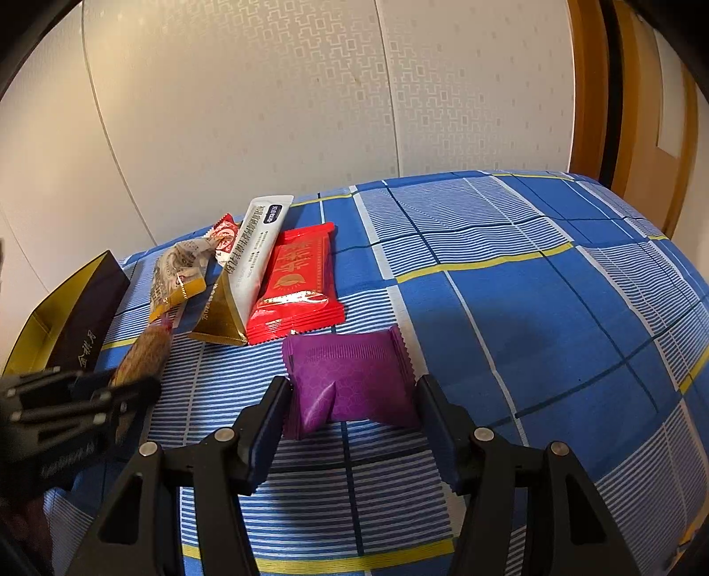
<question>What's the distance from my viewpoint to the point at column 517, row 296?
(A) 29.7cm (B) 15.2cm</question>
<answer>(B) 15.2cm</answer>
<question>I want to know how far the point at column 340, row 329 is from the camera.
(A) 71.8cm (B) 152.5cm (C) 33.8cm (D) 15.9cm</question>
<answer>(D) 15.9cm</answer>
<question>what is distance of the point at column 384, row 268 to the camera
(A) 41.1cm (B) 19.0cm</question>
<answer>(B) 19.0cm</answer>
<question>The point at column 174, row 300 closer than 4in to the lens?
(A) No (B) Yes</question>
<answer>(A) No</answer>
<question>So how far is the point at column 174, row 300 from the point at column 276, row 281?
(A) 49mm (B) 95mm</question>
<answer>(B) 95mm</answer>
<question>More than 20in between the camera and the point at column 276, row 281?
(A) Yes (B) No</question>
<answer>(B) No</answer>
